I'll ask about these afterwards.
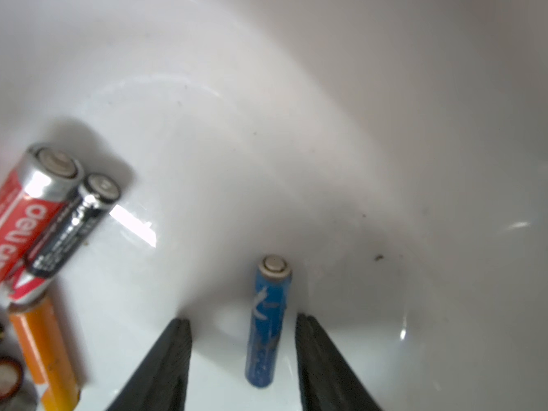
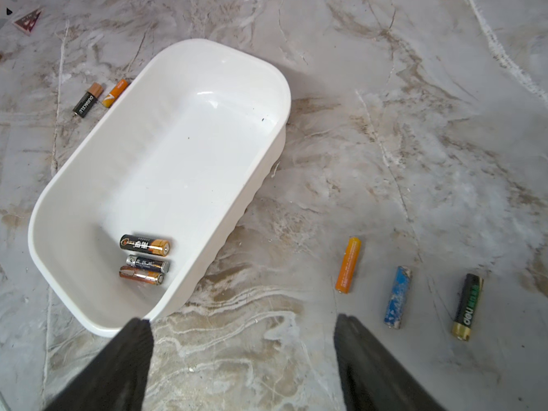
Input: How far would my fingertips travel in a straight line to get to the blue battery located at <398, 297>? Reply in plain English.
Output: 164 mm in a straight line.
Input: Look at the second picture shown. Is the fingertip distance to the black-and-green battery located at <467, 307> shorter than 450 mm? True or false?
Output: True.
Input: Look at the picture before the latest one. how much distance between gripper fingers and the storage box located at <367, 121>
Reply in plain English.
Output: Estimated at 75 mm.
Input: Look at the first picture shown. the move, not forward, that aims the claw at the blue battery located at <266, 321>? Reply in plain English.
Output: 6 mm right and 12 mm up, roughly.
